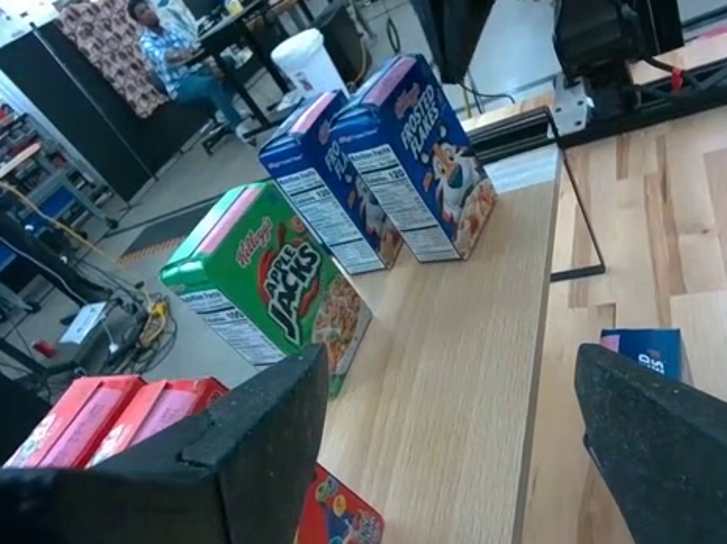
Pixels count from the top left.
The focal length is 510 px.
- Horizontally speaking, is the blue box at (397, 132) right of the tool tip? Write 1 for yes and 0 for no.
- 0
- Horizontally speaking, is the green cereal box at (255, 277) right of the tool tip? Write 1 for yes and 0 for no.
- 0
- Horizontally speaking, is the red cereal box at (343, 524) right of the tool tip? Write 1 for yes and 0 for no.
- 0
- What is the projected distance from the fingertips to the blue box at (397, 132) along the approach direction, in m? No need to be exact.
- 0.22 metres
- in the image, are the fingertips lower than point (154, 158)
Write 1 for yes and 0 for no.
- 1
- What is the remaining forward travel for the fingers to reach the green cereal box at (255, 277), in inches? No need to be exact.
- 6 inches
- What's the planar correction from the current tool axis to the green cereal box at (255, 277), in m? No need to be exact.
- left 0.09 metres; down 0.04 metres
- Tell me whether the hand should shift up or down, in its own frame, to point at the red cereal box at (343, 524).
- down
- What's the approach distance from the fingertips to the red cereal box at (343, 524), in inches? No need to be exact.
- 3 inches
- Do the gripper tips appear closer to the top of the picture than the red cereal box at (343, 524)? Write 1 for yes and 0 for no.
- 1
